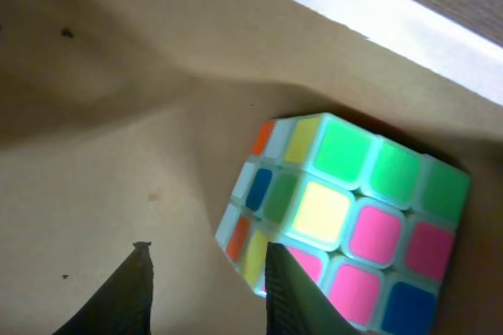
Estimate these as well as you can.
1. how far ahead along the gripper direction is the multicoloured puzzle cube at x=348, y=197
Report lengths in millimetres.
17mm.
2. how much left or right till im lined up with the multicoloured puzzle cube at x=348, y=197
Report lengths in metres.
For the multicoloured puzzle cube at x=348, y=197: 0.044m right.
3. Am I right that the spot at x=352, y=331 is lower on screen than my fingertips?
Yes.
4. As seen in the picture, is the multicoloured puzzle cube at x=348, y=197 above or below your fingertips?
In the picture, the multicoloured puzzle cube at x=348, y=197 is above the fingertips.
